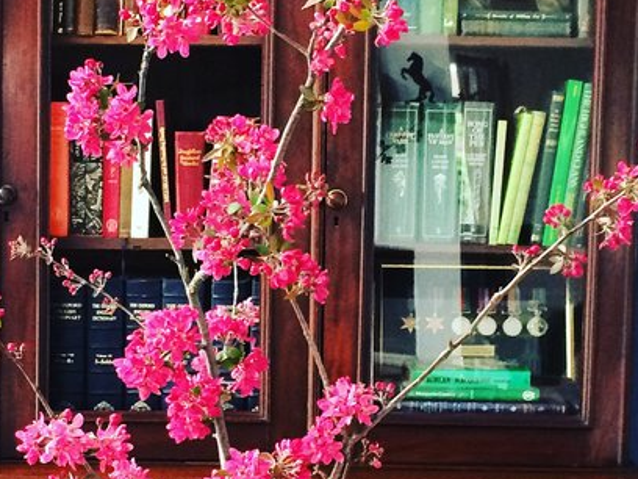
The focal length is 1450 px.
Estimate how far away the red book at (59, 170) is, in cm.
241.8
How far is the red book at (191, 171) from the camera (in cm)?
244.5
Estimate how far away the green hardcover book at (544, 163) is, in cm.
243.0
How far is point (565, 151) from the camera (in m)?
2.414
